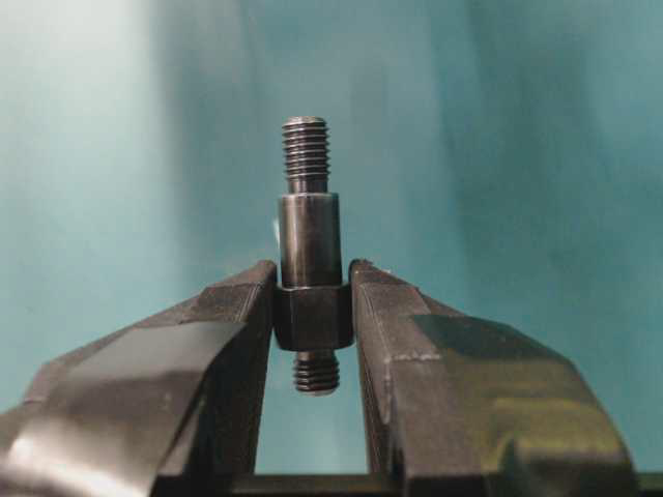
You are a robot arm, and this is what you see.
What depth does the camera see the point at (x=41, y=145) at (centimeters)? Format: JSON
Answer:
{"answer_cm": 20.2}
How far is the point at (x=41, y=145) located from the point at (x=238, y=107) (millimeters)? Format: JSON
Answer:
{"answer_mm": 60}
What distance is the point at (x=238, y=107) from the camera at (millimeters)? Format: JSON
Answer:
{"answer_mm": 204}
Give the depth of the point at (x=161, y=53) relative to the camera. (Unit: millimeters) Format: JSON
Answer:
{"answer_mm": 204}
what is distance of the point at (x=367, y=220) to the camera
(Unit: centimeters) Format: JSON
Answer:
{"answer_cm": 20.0}
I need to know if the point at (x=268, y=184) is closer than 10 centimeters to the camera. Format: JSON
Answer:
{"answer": false}
